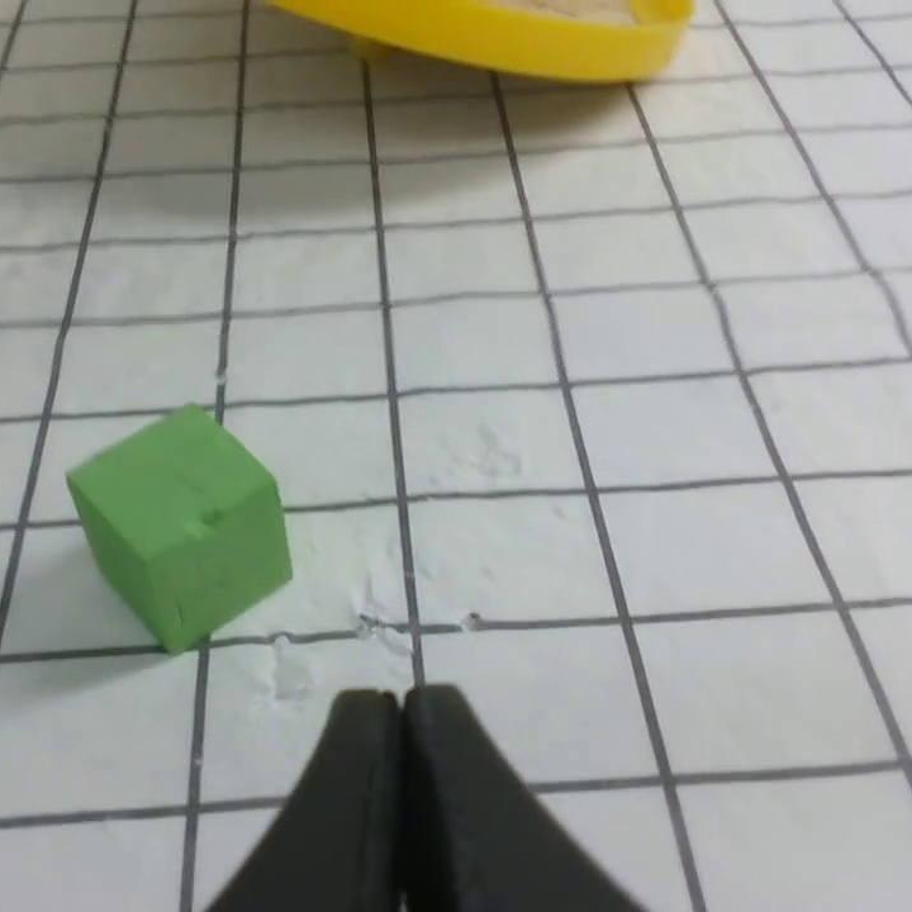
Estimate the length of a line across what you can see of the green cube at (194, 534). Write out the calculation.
Real span ~ 4.7 cm
Edges: (127, 437), (245, 609)
Span in the image = sqrt((245 - 127)**2 + (609 - 437)**2) = 209 px
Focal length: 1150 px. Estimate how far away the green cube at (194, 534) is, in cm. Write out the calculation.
Distance = focal length * real span / span in the image = 1150 * 4.7 / 209 = 25.9 cm
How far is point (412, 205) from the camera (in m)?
0.382
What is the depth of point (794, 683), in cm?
24.7
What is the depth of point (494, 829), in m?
0.087
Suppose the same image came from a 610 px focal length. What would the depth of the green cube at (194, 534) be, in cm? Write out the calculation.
Distance = focal length * real span / span in the image = 610 * 4.7 / 209 = 13.7 cm
